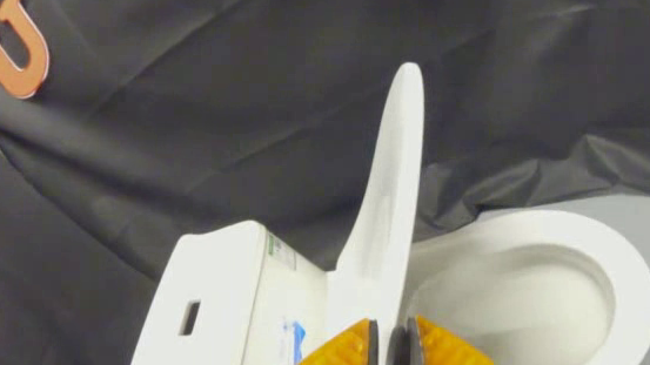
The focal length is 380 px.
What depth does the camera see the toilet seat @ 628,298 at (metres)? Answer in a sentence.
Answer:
The z-distance from the camera to the toilet seat @ 628,298 is 0.35 m.
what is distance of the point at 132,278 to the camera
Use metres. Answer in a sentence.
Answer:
Seen from the camera, the point at 132,278 lies at a depth of 1.18 m.
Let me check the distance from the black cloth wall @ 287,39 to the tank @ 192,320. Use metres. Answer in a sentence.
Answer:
The estimated distance from the tank @ 192,320 to the black cloth wall @ 287,39 is 0.70 m.
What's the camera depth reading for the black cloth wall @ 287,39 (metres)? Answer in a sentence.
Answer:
The range from the camera to the black cloth wall @ 287,39 is 0.82 m.
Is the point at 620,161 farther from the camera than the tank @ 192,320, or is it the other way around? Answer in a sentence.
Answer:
Comparing the tank @ 192,320 and the point at 620,161, the more distant object is the point at 620,161.
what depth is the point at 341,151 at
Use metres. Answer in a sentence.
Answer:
From the lens, the point at 341,151 is about 1.06 m away.
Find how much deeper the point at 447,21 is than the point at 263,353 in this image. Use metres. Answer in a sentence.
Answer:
The difference in camera distance, the point at 447,21 minus the point at 263,353, is 0.36 m.
